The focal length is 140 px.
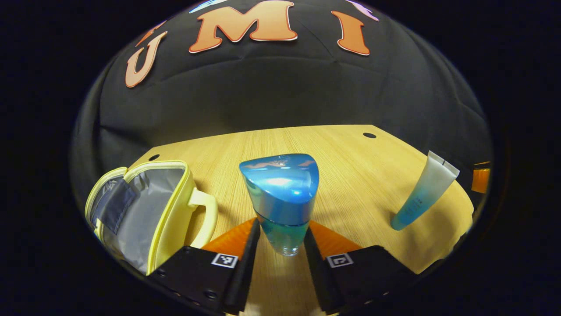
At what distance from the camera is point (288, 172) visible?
74 millimetres

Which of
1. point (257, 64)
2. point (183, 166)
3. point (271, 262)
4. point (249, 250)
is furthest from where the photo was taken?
point (257, 64)

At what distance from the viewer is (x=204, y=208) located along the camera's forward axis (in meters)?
0.206

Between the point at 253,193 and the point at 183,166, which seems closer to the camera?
the point at 253,193

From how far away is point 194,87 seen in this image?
0.353m

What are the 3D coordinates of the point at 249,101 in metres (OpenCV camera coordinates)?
(-0.096, -0.213, 0.403)

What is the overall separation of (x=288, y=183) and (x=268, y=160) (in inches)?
0.83

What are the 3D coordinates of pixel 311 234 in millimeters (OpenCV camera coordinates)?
(27, 70, 101)

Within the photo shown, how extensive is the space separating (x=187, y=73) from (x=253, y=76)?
24.5 cm

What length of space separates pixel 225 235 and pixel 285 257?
3.79 inches

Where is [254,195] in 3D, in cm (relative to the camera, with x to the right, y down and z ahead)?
(-1.5, 2.3, 7.9)

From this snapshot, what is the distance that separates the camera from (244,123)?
0.467 m

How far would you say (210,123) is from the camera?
458 millimetres

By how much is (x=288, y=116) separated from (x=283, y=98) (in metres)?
0.078

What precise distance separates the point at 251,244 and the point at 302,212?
0.052 m

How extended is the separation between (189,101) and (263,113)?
0.285 metres

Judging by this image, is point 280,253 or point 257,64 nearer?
point 280,253

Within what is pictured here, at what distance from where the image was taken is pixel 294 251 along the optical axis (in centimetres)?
12.2

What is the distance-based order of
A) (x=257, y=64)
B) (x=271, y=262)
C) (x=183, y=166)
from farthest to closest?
(x=257, y=64)
(x=183, y=166)
(x=271, y=262)

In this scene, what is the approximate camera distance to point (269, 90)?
1.245ft

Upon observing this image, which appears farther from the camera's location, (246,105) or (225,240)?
(246,105)

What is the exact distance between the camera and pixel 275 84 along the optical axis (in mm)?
369

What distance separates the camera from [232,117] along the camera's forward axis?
44.8 cm
